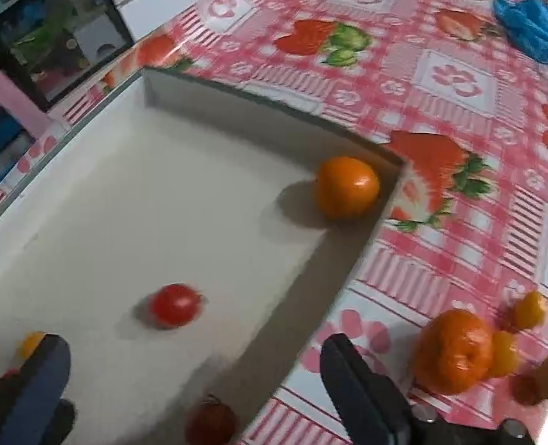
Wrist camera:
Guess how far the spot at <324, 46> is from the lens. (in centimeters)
Roughly 30.7 cm from the viewpoint.
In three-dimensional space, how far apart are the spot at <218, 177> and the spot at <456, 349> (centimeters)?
Somewhere around 17.1 cm.
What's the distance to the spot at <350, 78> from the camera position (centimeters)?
27.8 cm.
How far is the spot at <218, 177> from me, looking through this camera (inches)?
9.1 in, roughly.
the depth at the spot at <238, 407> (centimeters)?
I'd say 15.7 cm.
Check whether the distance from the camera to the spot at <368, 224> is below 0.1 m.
No
